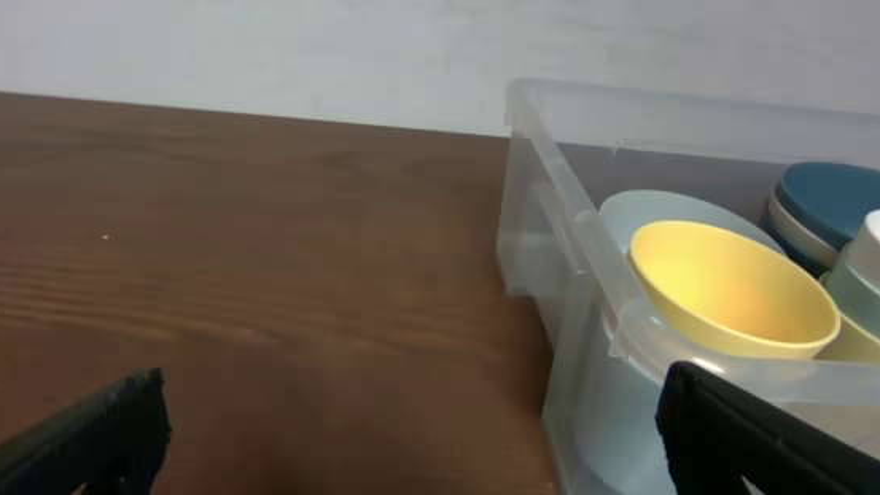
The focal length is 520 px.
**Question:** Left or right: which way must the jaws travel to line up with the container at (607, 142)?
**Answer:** Right

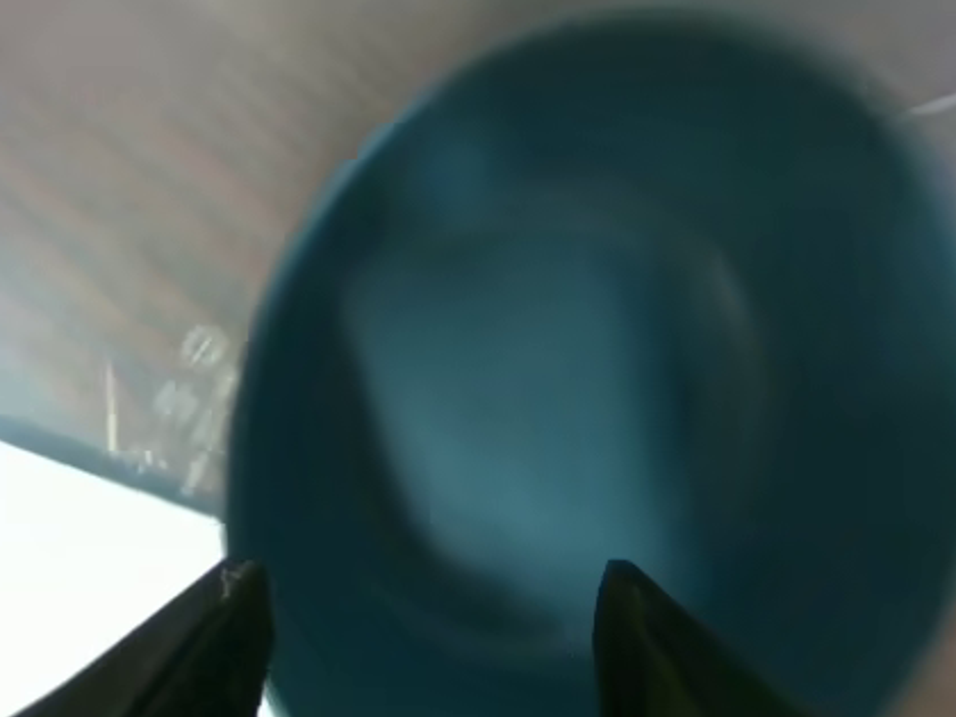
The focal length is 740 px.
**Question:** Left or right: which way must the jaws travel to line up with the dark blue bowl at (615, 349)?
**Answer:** Right

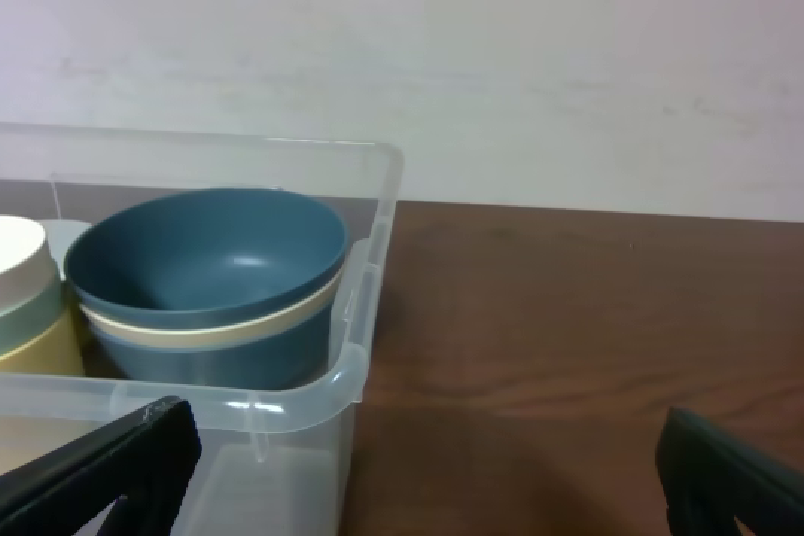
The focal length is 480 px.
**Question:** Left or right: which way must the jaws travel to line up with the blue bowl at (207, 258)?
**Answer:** Left

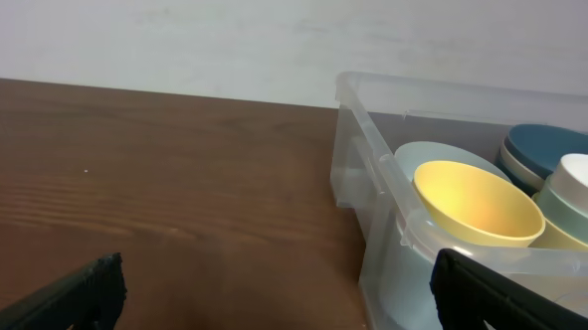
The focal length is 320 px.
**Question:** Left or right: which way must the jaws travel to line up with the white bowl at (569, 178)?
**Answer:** Right

